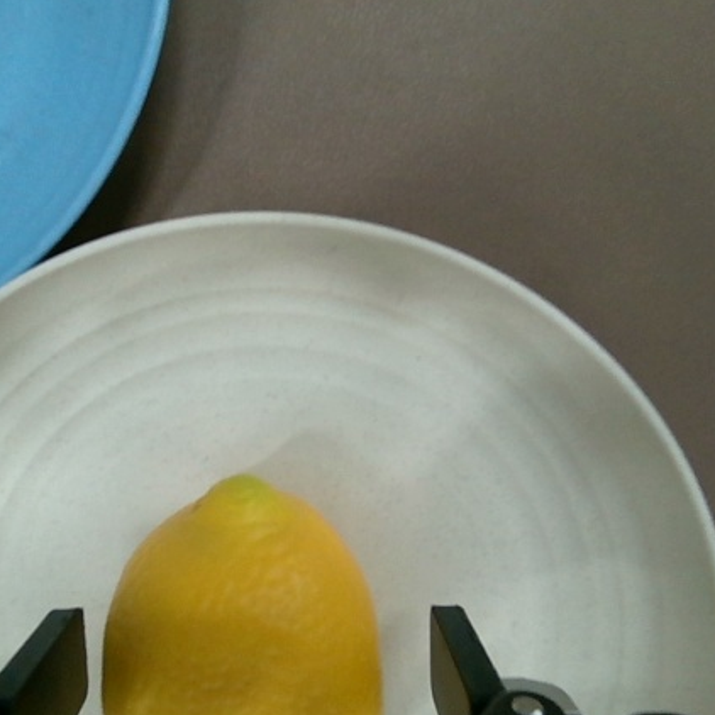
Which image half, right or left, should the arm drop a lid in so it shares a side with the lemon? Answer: left
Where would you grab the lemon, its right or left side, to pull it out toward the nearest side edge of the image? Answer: left
